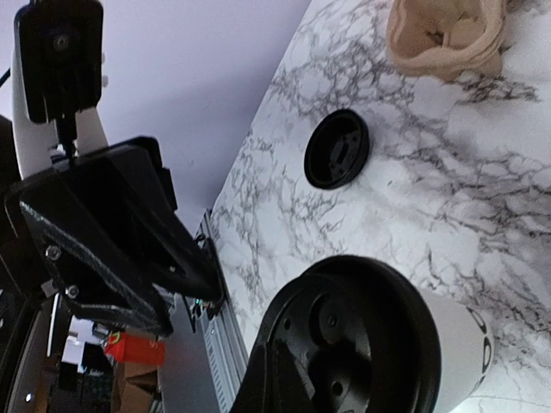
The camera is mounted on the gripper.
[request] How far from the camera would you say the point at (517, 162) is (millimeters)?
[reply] I'd say 141mm.
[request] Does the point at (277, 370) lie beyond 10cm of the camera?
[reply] Nope
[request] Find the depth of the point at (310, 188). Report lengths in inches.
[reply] Roughly 13.9in.
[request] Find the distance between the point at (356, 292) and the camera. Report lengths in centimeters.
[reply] That's 8.9cm.
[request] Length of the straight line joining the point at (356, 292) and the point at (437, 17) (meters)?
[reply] 0.243m or so.
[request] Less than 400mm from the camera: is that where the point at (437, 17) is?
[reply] Yep
